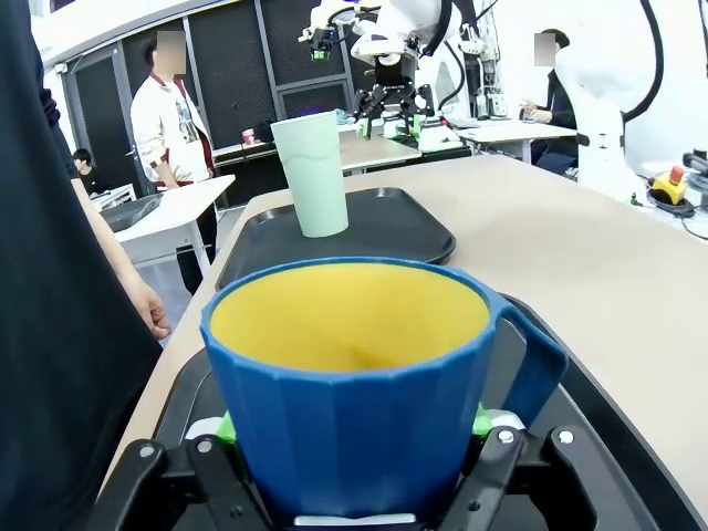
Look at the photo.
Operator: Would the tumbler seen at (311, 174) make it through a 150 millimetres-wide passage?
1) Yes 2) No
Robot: 1
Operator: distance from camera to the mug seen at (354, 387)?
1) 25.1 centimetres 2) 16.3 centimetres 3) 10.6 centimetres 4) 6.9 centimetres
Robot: 4
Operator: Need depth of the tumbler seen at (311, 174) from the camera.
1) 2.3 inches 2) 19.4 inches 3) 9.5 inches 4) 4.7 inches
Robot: 2
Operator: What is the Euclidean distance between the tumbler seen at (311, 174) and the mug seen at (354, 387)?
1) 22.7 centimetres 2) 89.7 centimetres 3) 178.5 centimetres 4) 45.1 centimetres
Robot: 4
